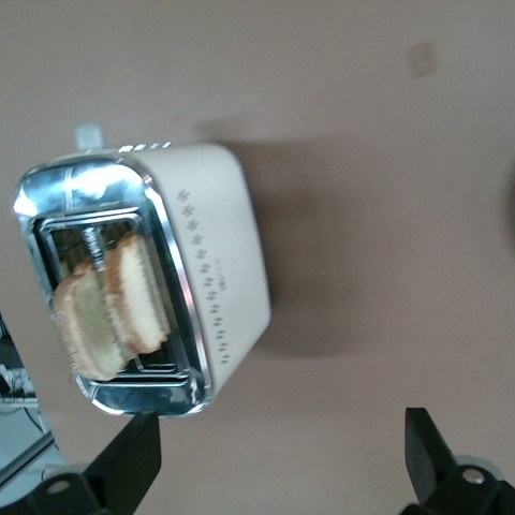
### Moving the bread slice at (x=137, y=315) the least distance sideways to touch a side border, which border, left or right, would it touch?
Left

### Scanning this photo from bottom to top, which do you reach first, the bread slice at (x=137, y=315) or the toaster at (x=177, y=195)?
The bread slice

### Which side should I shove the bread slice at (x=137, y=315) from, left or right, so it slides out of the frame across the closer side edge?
Right

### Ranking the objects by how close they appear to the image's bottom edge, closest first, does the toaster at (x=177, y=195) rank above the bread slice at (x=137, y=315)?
No

